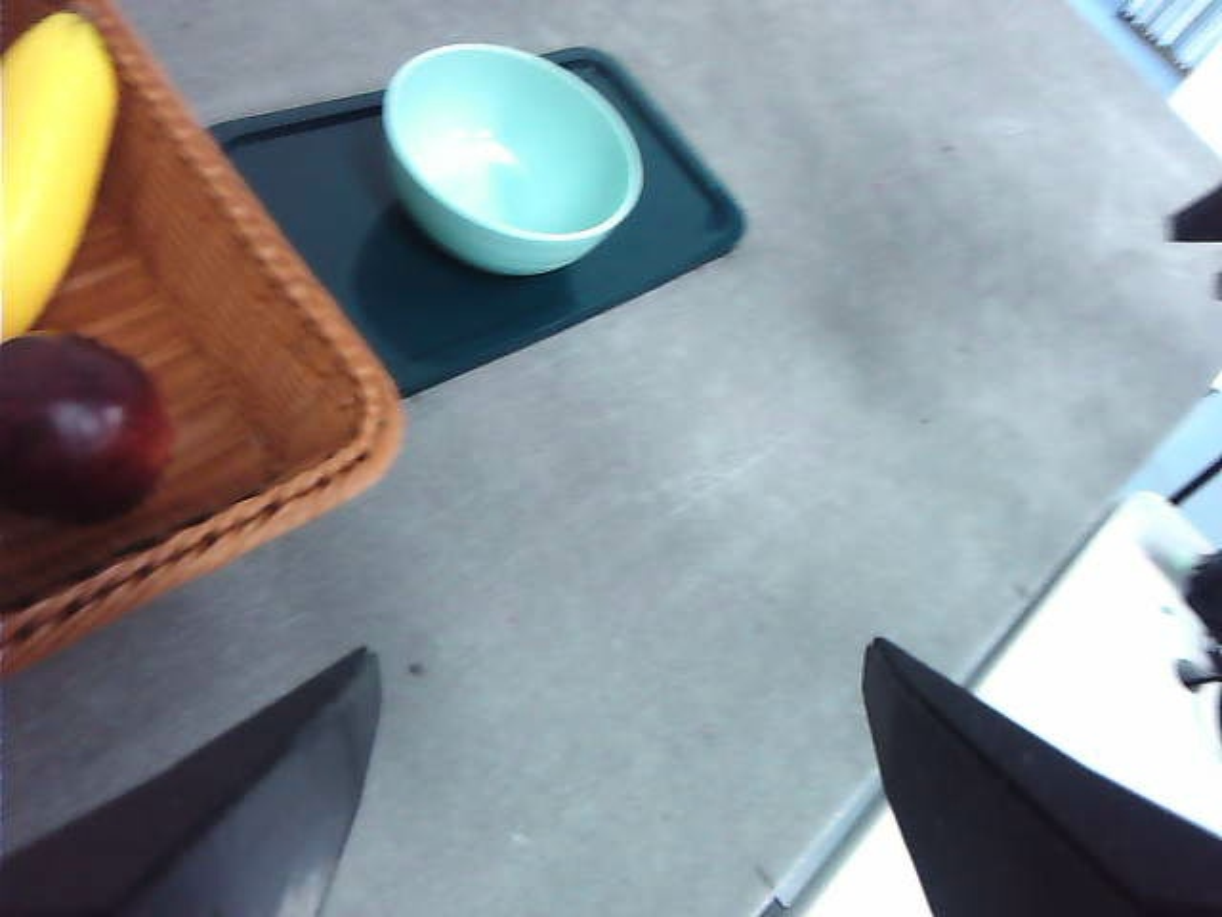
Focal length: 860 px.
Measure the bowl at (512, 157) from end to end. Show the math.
Real size ≈ 12.3 cm
Edge pixels: (410, 59), (597, 246)
Size in pixels = √((597 - 410)² + (246 - 59)²) = 264 px
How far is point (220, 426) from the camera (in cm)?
34.0
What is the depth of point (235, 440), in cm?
33.9
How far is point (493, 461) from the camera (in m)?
0.387
